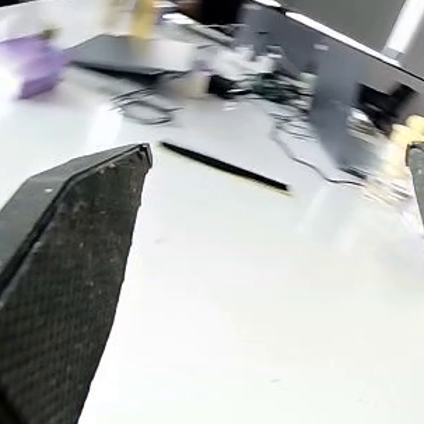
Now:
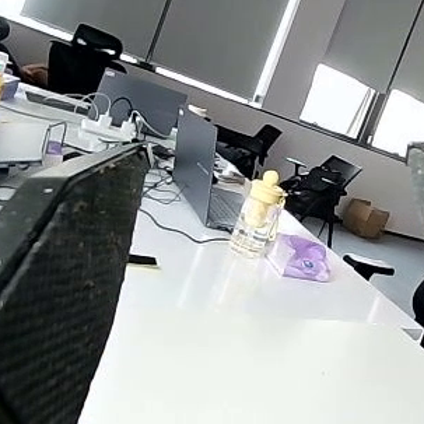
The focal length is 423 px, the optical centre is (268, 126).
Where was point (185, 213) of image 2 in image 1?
[319, 151]
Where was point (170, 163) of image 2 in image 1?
[304, 101]
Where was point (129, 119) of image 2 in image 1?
[267, 55]
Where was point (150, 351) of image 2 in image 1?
[283, 274]
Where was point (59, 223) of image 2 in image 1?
on the gripper
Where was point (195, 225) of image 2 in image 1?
[328, 165]
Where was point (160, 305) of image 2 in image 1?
[292, 231]
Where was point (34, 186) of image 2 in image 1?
on the gripper
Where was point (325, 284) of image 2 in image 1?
out of view
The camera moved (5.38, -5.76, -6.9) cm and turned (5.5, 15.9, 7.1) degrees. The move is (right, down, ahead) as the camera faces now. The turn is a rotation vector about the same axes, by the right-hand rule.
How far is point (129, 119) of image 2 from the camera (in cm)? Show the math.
Match in image 1: (267, 55)
Lens distortion: small
With the camera's turn undone = (267, 55) rotated by (-5.5, -15.9, -7.1) degrees = (141, 102)
Shift in y = 102 - 119 = -17 px
Pixels from centre = 102 - 126 = -24 px
Depth = (focal length × move down - pixels from centre × move ahead) / shift = (423 × (-5.76) - (-24) × (-6.9)) / (-17) = (-2436.48 - 165.6) / (-17) = -2602.08 / (-17) = 153.1 cm
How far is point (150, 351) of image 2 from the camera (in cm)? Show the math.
Match in image 1: (283, 274)
Lens distortion: small
With the camera's turn undone = (283, 274) rotated by (-5.5, -15.9, -7.1) degrees = (184, 330)
Shift in x = 184 - 150 = 34 px
Pixels from centre = 184 - 268 = -84 px
Depth = (focal length × move right - pixels from centre × move ahead) / shift = (423 × 5.38 - (-84) × (-6.9)) / 34 = (2275.74 - 579.6) / 34 = 1696.14 / 34 = 49.9 cm
